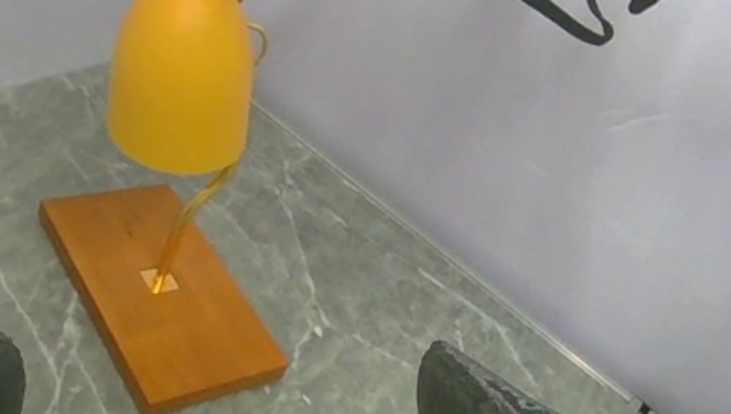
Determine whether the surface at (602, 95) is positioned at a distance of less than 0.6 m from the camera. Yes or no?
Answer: no
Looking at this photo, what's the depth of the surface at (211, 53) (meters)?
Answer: 0.413 m
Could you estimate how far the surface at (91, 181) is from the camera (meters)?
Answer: 0.707 m
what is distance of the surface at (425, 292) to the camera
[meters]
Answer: 0.776 m
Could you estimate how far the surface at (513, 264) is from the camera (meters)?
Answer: 0.857 m
